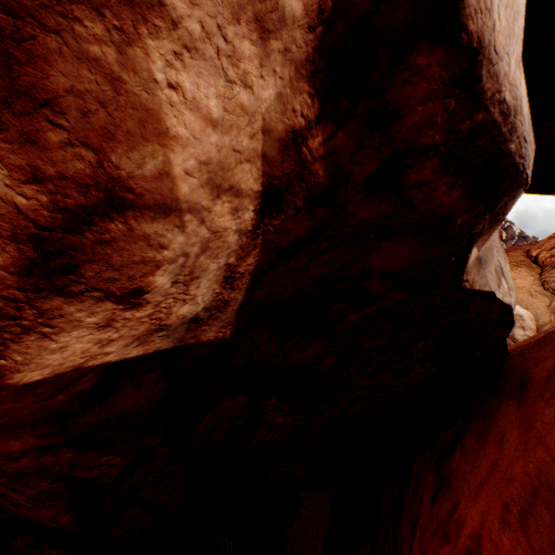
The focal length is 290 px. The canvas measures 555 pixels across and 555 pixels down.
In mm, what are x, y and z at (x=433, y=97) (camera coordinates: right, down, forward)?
(1119, -1290, 2089)

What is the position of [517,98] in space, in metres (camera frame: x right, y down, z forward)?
(2.00, -1.49, 2.42)

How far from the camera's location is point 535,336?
676 cm

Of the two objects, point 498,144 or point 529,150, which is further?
point 529,150

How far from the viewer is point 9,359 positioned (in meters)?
1.87

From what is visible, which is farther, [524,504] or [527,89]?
[527,89]

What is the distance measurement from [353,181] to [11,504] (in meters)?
5.58

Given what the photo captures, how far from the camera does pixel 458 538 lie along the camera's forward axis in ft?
7.40

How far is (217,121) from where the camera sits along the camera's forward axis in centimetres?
164

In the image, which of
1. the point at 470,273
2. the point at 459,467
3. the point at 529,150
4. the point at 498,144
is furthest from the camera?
the point at 470,273

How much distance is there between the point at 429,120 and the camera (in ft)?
7.16

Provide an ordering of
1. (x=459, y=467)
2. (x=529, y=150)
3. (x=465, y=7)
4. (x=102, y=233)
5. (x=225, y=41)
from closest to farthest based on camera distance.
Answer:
1. (x=225, y=41)
2. (x=102, y=233)
3. (x=465, y=7)
4. (x=529, y=150)
5. (x=459, y=467)

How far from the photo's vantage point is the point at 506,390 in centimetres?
306

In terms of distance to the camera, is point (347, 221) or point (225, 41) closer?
point (225, 41)

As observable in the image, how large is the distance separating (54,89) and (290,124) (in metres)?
1.25

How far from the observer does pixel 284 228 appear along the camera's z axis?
254 centimetres

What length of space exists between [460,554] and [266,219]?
114 inches

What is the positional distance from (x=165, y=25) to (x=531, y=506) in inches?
135

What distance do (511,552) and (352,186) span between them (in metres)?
2.75

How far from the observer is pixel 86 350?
2.22 meters

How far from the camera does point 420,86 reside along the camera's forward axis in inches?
79.8

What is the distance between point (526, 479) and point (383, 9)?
322cm

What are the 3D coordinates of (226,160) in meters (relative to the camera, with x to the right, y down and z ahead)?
(-0.31, -0.71, 1.80)
